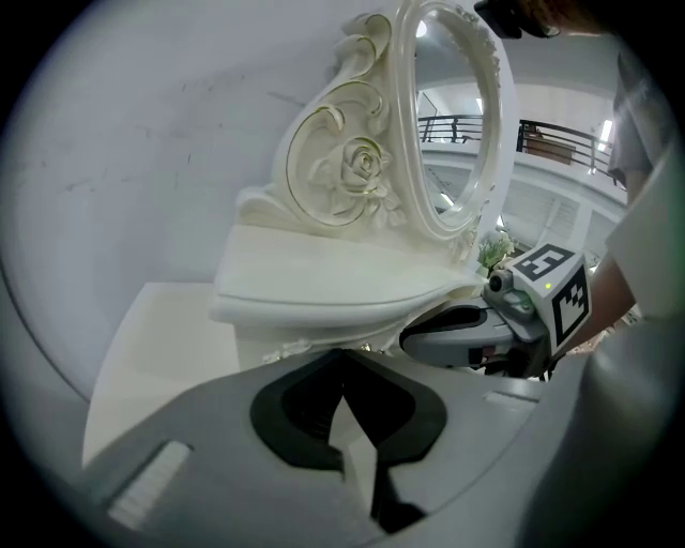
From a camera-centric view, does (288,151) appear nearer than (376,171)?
Yes

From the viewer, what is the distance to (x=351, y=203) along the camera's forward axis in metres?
0.20

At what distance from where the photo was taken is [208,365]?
104 millimetres

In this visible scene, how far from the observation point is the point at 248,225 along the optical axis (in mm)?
156

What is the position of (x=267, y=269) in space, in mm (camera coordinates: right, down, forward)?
(-44, -2, 91)

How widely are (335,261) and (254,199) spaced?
0.11 meters

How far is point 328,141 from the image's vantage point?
15.0cm

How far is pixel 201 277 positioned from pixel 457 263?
0.70m

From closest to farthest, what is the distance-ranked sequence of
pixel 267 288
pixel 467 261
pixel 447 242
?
1. pixel 267 288
2. pixel 447 242
3. pixel 467 261

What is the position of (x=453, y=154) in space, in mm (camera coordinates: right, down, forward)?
(2210, -2317, 2383)

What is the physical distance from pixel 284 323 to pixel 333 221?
16.1 centimetres

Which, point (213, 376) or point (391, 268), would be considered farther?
point (391, 268)

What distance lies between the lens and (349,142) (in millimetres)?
156

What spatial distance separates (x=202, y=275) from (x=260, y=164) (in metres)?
0.17

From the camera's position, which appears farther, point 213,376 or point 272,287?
point 213,376

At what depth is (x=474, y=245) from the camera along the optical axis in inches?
22.27

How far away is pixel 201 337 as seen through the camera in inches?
4.84

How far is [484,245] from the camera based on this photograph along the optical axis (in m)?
0.55

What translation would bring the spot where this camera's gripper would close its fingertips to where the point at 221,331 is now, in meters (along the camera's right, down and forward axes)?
(-0.132, 0.008, 0.029)

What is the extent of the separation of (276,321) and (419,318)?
16.4cm

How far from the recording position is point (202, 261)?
0.18m

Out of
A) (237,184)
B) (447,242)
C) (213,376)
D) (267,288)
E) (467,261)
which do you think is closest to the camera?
(267,288)

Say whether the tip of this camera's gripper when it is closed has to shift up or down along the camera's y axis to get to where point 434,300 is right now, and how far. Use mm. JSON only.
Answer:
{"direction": "up", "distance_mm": 24}

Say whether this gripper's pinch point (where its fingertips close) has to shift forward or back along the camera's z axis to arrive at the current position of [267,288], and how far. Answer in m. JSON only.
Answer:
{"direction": "back", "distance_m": 0.036}

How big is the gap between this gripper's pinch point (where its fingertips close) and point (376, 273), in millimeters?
64

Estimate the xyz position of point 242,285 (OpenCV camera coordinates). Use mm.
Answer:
(-47, 6, 70)

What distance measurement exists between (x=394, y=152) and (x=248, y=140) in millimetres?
192
